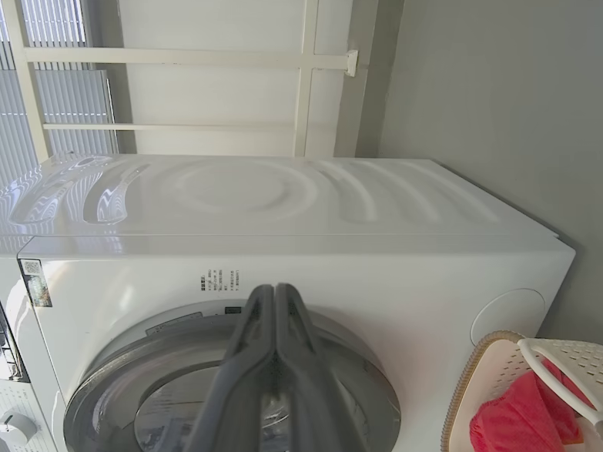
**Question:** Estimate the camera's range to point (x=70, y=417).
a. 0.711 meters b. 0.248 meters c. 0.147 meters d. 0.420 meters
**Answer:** d.

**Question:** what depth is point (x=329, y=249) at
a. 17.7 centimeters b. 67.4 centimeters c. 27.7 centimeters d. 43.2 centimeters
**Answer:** d.

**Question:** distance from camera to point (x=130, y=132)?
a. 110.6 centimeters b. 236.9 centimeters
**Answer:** a.

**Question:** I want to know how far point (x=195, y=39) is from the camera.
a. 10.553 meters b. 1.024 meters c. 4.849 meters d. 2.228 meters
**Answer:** b.

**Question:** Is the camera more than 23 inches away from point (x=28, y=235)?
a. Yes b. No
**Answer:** b.

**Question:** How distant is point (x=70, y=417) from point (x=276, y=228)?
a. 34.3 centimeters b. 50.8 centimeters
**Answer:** a.

